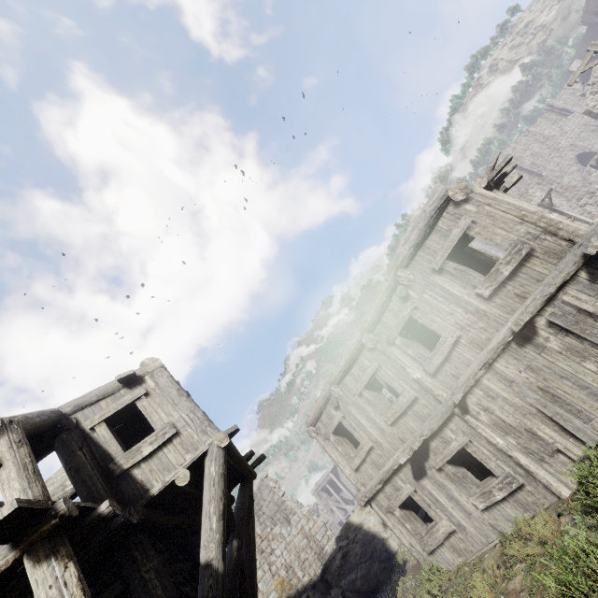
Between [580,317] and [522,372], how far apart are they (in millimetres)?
1525

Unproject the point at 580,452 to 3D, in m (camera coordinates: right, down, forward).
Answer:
(5.59, 3.05, 5.93)

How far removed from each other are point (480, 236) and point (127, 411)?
9037 millimetres

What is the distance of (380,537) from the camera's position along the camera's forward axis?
13.9 m

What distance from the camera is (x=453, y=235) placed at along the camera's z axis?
6.79 meters

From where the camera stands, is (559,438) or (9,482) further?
(559,438)

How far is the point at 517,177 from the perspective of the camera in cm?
1060

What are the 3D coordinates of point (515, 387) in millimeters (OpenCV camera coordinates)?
(4716, 1925, 6520)

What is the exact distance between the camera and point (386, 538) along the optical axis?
13.8 metres

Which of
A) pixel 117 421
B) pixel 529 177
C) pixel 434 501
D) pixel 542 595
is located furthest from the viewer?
pixel 529 177

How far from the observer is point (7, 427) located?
4.55 m

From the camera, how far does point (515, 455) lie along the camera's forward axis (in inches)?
263

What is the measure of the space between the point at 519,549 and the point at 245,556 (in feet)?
23.4

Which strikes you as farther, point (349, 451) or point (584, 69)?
point (584, 69)

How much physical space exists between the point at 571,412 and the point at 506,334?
1.85 m

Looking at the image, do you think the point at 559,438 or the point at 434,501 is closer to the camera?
the point at 559,438

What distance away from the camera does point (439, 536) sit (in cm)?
809

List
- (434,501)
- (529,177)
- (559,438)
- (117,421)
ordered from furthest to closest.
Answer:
(529,177)
(434,501)
(117,421)
(559,438)

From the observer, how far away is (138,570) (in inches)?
201

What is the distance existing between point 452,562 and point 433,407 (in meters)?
4.24

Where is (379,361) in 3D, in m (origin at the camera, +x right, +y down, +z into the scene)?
(2.34, 1.80, 8.66)

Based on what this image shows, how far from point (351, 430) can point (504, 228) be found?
709 cm

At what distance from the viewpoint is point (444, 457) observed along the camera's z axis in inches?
303
